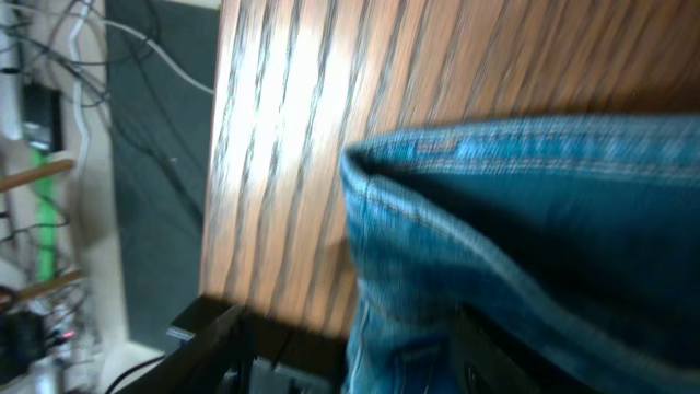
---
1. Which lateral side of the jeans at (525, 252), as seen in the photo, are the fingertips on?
Left
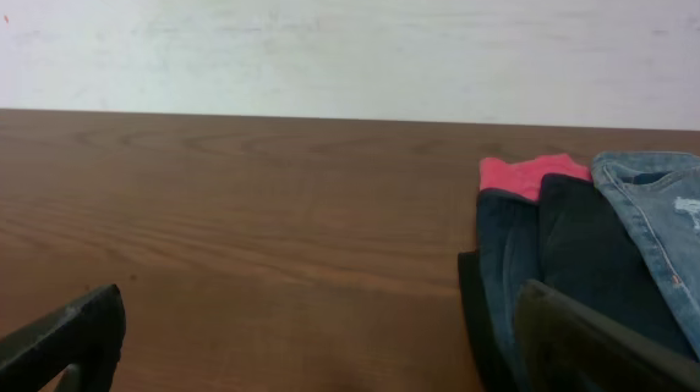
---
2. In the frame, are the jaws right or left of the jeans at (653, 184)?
Left
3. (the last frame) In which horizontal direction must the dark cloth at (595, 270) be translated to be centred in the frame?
Left
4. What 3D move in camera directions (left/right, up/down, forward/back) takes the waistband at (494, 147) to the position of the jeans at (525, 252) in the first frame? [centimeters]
1.1 centimeters to the right, 2.9 centimeters down and 0.4 centimeters forward
